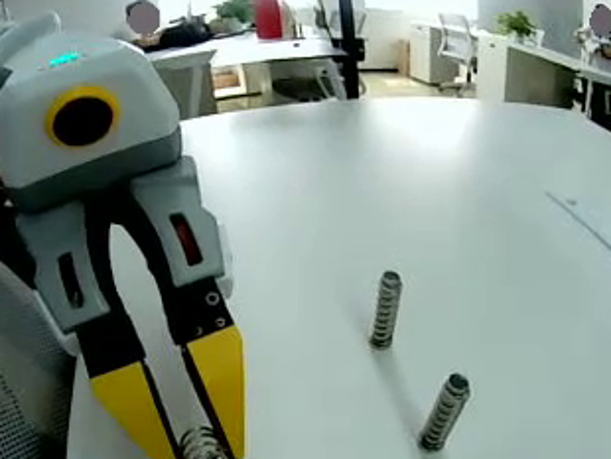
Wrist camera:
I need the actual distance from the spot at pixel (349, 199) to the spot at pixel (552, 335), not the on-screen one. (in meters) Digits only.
0.259
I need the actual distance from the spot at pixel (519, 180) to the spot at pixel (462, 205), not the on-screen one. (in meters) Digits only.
0.156
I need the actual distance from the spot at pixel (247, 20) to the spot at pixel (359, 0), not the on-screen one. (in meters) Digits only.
1.607
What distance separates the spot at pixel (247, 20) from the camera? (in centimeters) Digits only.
301.7
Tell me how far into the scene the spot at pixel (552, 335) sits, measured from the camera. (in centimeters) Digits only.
29.4
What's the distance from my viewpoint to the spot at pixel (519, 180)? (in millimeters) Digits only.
544
